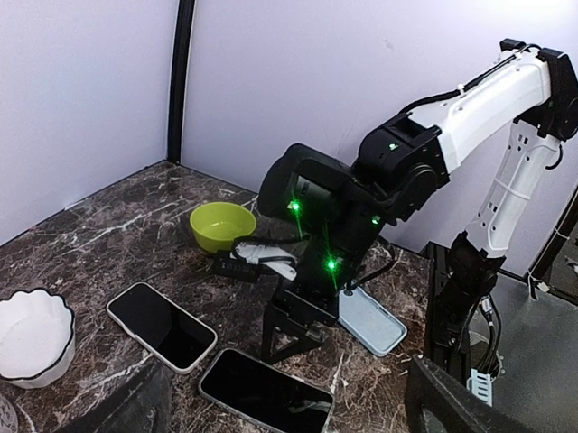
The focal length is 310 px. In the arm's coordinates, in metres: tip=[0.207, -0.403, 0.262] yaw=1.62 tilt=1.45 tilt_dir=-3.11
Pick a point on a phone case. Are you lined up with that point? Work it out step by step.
Phone case: at (173, 367)
Where the gripper would land, going straight down: below the image
Error right in the image ~ -0.092 m
Error up in the image ~ 0.131 m
Image right, in the arm's axes = (cos(yaw), sin(yaw)) = (cos(1.62), sin(1.62)) = (-0.049, 0.999)
Image up, in the arm's axes = (-sin(yaw), cos(yaw)) = (-0.999, -0.049)
Move = error right * image right + error up * image up = -0.092 * (-0.049, 0.999) + 0.131 * (-0.999, -0.049) = (-0.126, -0.098) m
Target = tip + move = (0.207, -0.403) + (-0.126, -0.098) = (0.081, -0.501) m
Length of the move = sqrt((-0.126)**2 + (-0.098)**2) = 0.160 m
Lined up (within 0.02 m)? 0.160 >= 0.02, so no
